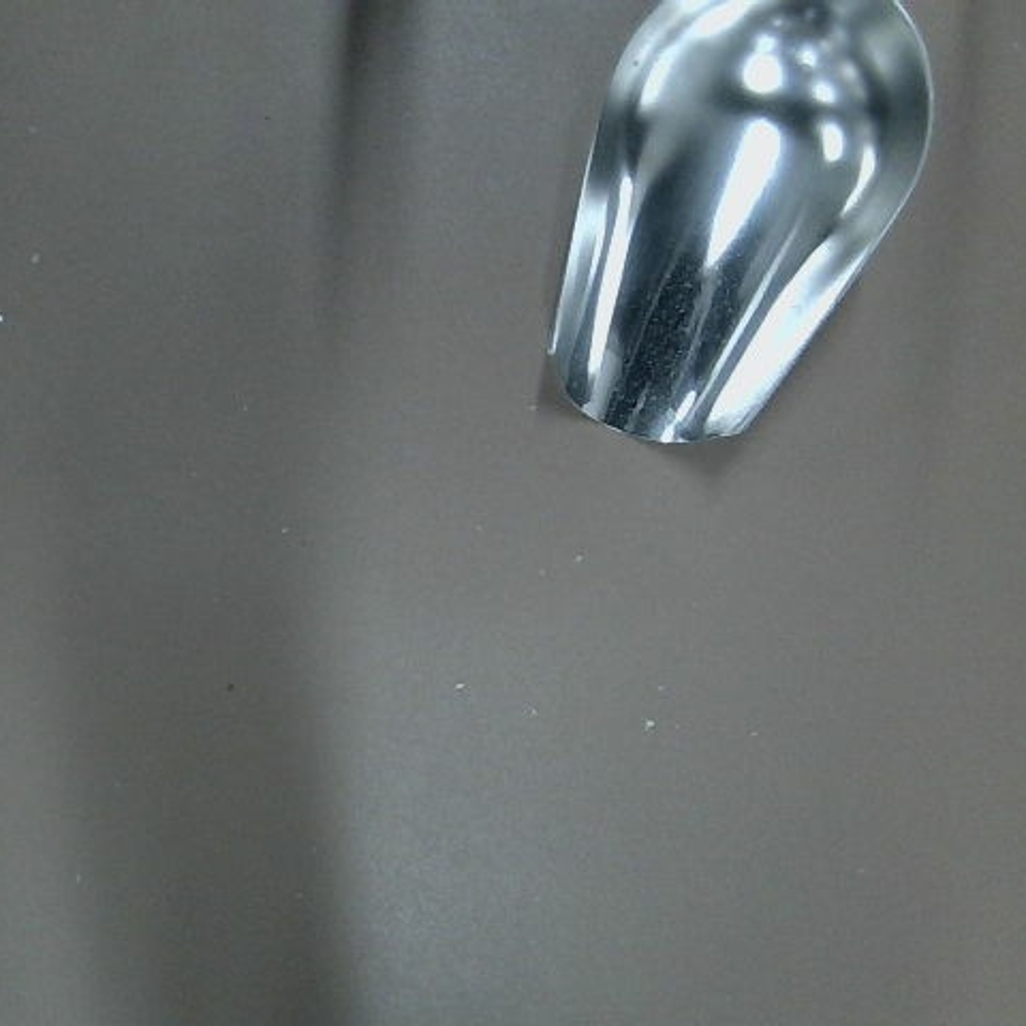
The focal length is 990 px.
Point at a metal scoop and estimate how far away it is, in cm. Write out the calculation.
Position in the image: (757, 159)
Edges: (589, 169), (874, 248)
Size in the image = √((874 − 589)² + (248 − 169)²) = 296 px
Real size ≈ 9.2 cm
Distance from the camera = focal length × real size / size in the image = 990 × 9.2 / 296 = 30.8 cm
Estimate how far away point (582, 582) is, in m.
0.34
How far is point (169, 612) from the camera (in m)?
0.34
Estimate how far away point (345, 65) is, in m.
0.33
